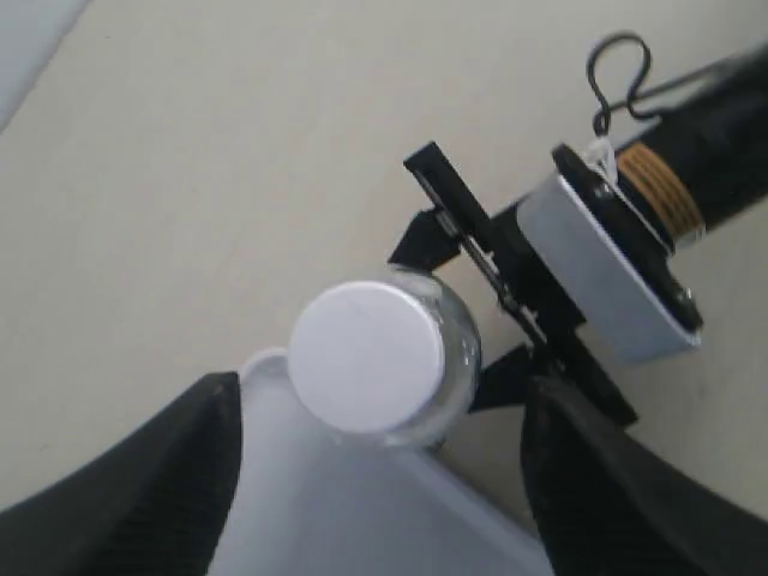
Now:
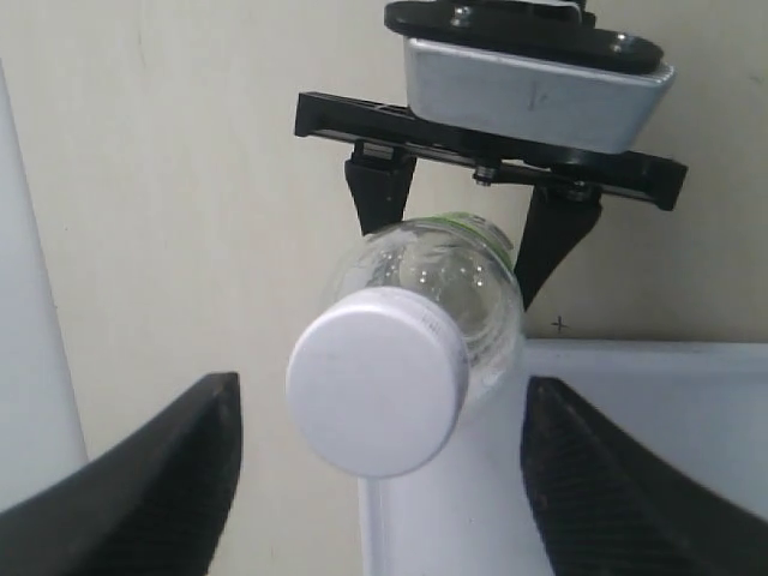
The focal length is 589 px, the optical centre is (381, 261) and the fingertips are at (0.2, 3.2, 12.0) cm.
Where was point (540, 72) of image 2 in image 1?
[621, 267]
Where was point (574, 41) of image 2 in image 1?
[655, 267]
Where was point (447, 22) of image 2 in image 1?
[592, 187]
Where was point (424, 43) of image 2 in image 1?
[567, 186]
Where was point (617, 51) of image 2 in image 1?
[678, 298]
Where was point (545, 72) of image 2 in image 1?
[624, 269]
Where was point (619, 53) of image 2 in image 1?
[678, 301]
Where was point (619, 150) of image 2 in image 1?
[613, 365]
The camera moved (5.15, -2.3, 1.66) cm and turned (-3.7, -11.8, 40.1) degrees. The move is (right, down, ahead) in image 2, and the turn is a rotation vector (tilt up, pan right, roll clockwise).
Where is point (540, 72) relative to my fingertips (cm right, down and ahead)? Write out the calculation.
Same point in image 1: (621, 267)
Lens distortion: small
Without the rotation = (621, 267) rotated by (3.7, 11.8, -40.1) degrees = (696, 12)
Disparity in x = 696 - 540 = 156 px
Pixels from centre = 696 - 381 = 315 px
Depth = (focal length * move right - pixels from centre * move ahead) / disparity = (589 * 5.15 - 315 * 1.66) / 156 = (3033.35 - 522.9) / 156 = 2510.45 / 156 = 16.1 cm
Right of the camera = (x - centre x) * depth / focal length = (540 - 381) * 16.1 / 589 = 4.3 cm
Down from the camera = (y - centre y) * depth / focal length = (72 - 261) * 16.1 / 589 = -5.2 cm
Offset = (right, down, depth) - fingertips = (4.3, -5.2, 16.1) - (0.2, 3.2, 12.0) = (4.1, -8.4, 4.1) cm
Is that point where the fingertips would close? no
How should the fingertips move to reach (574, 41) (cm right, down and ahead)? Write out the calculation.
Same point in image 1: (655, 267)
Lens distortion: small
Without the rotation = (655, 267) rotated by (3.7, 11.8, -40.1) degrees = (729, -16)
Disparity in x = 729 - 574 = 155 px
Pixels from centre = 729 - 381 = 348 px
Depth = (focal length * move right - pixels from centre * move ahead) / disparity = (589 * 5.15 - 348 * 1.66) / 155 = (3033.35 - 577.68) / 155 = 2455.67 / 155 = 15.8 cm
Right of the camera = (x - centre x) * depth / focal length = (574 - 381) * 15.8 / 589 = 5.2 cm
Down from the camera = (y - centre y) * depth / focal length = (41 - 261) * 15.8 / 589 = -5.9 cm
Offset = (right, down, depth) - fingertips = (5.2, -5.9, 15.8) - (0.2, 3.2, 12.0) = (5.0, -9.1, 3.8) cm
Is that point where the fingertips would close? no
